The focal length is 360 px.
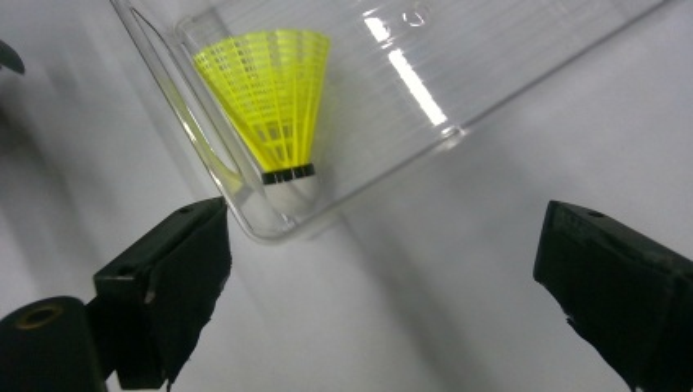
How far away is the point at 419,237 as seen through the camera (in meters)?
0.193

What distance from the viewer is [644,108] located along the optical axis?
0.196m

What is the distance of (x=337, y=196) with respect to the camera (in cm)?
19.7

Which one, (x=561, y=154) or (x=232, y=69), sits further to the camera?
(x=561, y=154)

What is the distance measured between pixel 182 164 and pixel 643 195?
0.255m

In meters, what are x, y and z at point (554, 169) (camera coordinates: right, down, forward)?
(0.115, -0.015, 0.195)

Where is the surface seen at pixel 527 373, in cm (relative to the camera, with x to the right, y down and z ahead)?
(9.4, 9.2, 18.3)

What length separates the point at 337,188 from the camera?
0.646 feet

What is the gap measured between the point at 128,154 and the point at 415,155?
0.165m

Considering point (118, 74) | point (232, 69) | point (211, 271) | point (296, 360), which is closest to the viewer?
point (211, 271)

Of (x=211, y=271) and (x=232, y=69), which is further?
(x=232, y=69)

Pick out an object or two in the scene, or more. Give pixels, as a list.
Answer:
- clear bin (458,74)

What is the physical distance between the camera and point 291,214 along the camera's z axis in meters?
0.180

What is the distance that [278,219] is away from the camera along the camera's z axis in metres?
0.197

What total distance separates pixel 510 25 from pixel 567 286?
0.172 metres

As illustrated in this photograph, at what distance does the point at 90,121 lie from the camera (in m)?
0.207

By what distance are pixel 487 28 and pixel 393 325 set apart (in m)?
0.175

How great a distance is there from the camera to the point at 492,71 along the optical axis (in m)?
0.201
